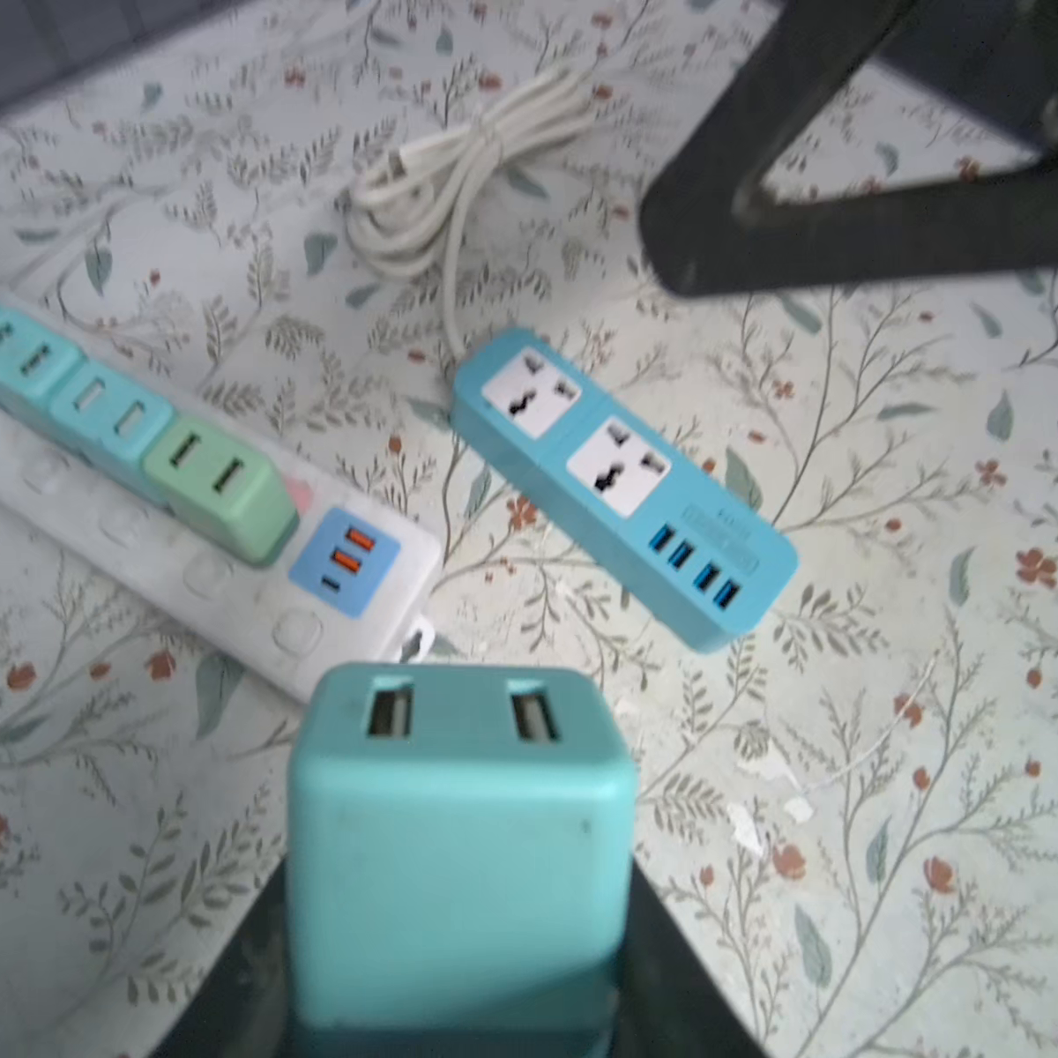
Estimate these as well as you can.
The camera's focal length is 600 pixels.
What is the depth value of the teal plug seen at (459, 777) (cm)? Round it. Number only.
6

What's the grasp width for the blue square socket block seen at (347, 556) (cm)? Round it. Number only.
3

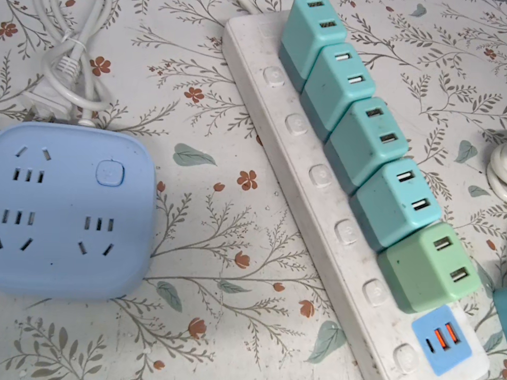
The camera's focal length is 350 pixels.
What is the depth value of the blue square socket block seen at (396, 205) (cm)? Round it. Number only.
20

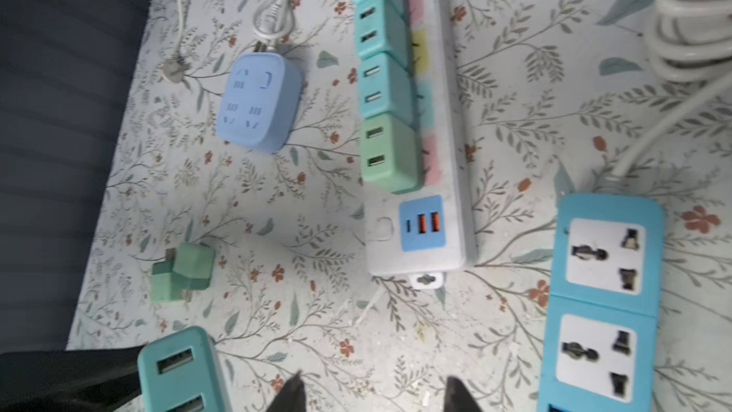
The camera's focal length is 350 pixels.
What is the depth value of the white power strip seen at (425, 264) (cm)? Round it. Number only.
24

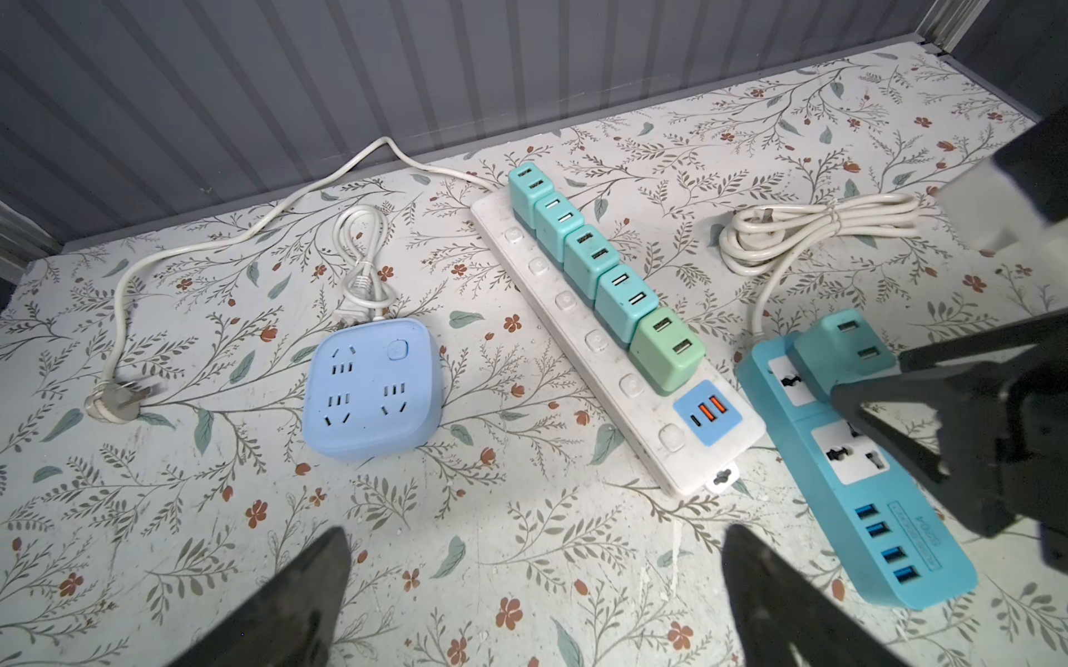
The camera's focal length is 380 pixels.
What is the depth value of the light blue cube socket seen at (628, 299) (cm)? Round it. Number only.
25

